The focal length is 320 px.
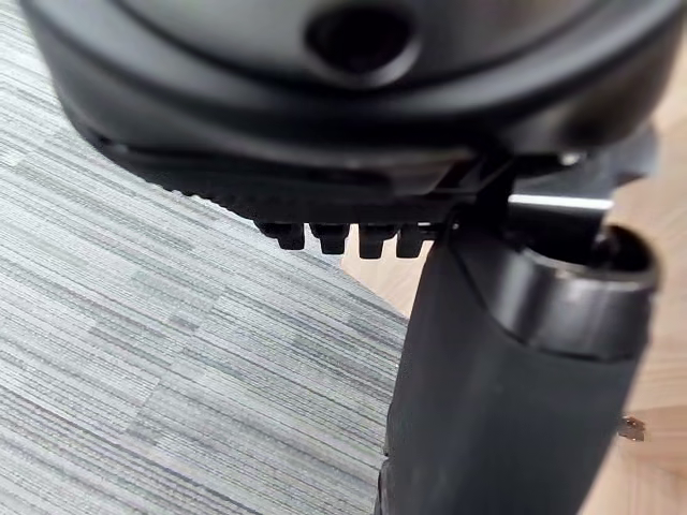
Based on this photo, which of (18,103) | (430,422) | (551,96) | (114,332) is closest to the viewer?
(551,96)

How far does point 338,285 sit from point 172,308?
0.273 m

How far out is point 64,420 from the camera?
44.5 cm

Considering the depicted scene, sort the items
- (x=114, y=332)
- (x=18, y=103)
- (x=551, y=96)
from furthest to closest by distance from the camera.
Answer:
1. (x=18, y=103)
2. (x=114, y=332)
3. (x=551, y=96)

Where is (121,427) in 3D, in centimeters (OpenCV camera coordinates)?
(-33.5, 21.9, 45.7)

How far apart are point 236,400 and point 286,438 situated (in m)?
0.096

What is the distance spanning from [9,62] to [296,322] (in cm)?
79.0

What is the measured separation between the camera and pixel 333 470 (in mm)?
485

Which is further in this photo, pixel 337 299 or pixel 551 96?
pixel 337 299

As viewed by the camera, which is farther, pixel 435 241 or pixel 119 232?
pixel 119 232

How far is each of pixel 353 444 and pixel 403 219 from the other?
511 mm

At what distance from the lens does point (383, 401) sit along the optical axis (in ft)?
1.749

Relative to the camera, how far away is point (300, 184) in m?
0.059

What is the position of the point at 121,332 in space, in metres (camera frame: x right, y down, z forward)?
(-0.361, 0.089, 0.494)

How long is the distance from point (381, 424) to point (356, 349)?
125 millimetres

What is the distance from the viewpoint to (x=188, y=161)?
0.180 feet

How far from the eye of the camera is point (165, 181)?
0.202ft

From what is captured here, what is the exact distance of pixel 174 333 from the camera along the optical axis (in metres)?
0.509

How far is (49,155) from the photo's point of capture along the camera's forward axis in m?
0.563

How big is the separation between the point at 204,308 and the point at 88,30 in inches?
21.32

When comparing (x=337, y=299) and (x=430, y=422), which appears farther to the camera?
(x=337, y=299)

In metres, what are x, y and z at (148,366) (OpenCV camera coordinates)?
(-0.316, 0.141, 0.489)

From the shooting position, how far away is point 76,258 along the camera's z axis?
509 millimetres
